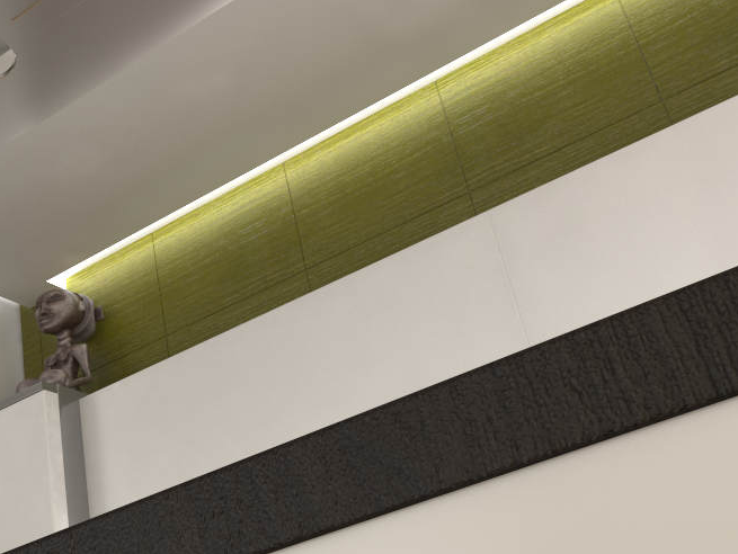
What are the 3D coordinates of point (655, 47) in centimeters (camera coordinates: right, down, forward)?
(71, -57, 257)

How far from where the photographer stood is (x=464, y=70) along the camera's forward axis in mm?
2829

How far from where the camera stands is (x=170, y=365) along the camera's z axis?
256 cm

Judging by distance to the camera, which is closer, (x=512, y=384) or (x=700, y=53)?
(x=512, y=384)

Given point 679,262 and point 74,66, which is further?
point 679,262

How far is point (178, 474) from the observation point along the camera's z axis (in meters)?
2.43

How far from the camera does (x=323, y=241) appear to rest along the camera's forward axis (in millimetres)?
2872

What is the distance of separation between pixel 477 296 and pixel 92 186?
1269 mm

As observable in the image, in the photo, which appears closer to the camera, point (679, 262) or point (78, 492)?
point (679, 262)

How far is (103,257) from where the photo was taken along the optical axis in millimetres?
3292

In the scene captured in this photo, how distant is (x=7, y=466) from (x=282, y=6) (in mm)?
1370

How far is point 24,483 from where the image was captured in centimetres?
250

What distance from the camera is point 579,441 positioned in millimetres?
455

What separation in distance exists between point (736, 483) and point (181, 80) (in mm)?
2305

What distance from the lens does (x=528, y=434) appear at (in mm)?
469

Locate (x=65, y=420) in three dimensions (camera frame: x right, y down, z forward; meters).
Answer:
(-0.81, 0.38, 2.60)

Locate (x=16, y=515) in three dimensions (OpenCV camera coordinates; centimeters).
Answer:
(-90, 61, 247)

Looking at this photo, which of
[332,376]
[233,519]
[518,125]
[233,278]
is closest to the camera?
[233,519]

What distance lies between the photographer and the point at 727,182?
79.5 inches

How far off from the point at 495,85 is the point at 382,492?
2.38 m

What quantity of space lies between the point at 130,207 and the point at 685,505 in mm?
2729

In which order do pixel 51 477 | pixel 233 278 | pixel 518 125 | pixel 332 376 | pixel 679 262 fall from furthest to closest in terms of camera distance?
1. pixel 233 278
2. pixel 518 125
3. pixel 51 477
4. pixel 332 376
5. pixel 679 262

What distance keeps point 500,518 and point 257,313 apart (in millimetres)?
2470
